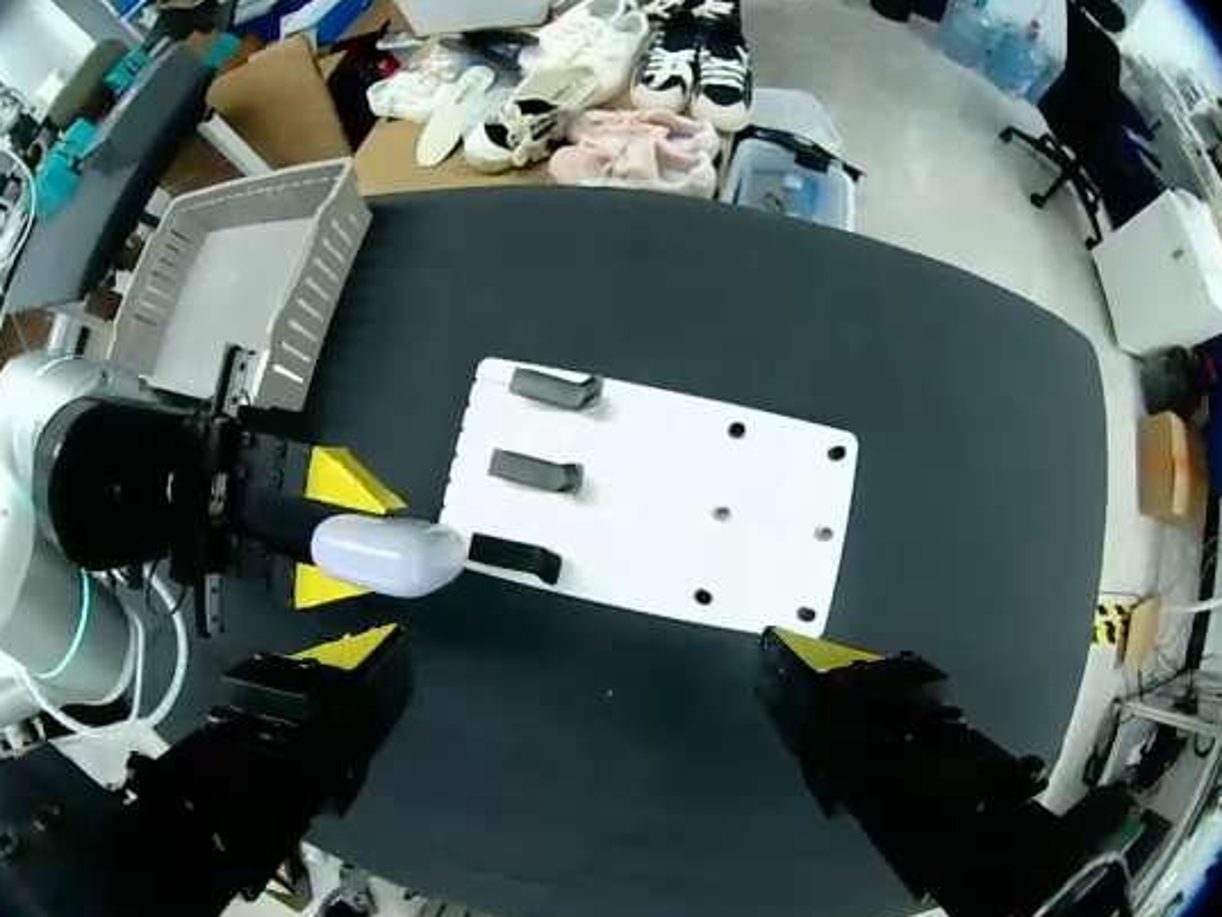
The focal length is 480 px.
Input: What's the actual width across the white board located at (704, 517)?
Output: 15.8 centimetres
Input: Could you estimate how far the basket located at (244, 267) is from the camera?
Output: 43.1 centimetres
Input: From this vantage point, how far off is the white board located at (704, 517)?
Output: 33.1 centimetres
